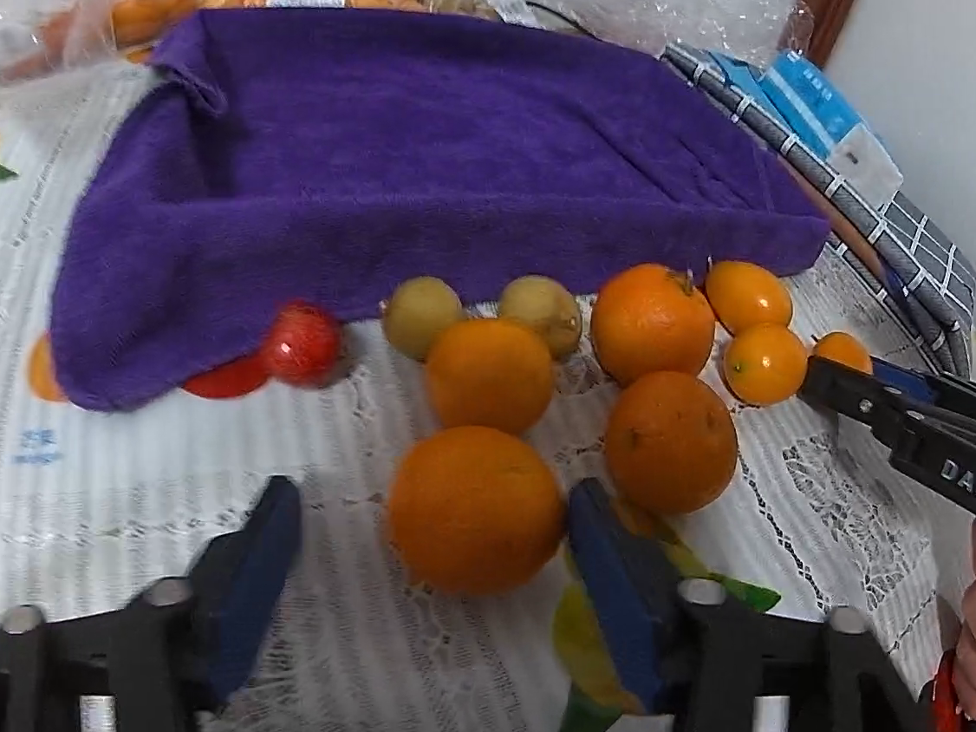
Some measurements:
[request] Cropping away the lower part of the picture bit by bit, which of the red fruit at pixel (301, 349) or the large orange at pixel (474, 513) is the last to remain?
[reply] The red fruit.
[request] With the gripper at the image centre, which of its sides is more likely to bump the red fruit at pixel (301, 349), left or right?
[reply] Left.
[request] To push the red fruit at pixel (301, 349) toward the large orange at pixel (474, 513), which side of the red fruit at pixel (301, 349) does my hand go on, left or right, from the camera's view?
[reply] Left.
